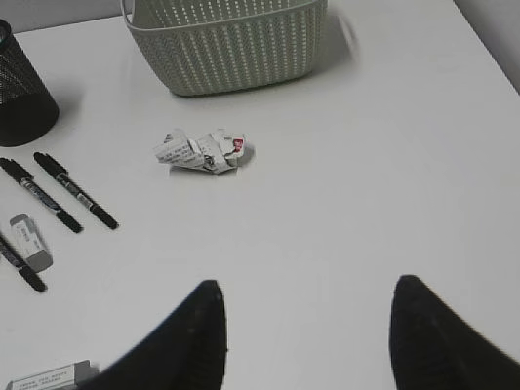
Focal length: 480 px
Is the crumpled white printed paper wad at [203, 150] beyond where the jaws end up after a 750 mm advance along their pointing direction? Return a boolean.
False
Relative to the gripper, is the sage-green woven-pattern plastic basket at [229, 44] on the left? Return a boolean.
True
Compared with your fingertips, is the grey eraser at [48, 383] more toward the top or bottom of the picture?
The grey eraser at [48, 383] is closer to the bottom edge than the fingertips.
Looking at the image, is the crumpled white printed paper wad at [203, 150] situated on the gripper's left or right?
Confirmed: left.
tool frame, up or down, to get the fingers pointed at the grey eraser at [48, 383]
It's down in the gripper's frame.
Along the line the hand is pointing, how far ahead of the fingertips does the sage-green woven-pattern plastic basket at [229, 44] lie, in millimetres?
Looks like 384 mm.
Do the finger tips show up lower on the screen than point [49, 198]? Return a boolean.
True.
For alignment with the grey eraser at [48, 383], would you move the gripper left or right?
Left, I think.
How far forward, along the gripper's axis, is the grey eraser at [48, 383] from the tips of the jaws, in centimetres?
Roughly 15.4 cm.
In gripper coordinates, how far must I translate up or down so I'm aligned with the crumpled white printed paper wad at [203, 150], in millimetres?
You'd move 52 mm down.
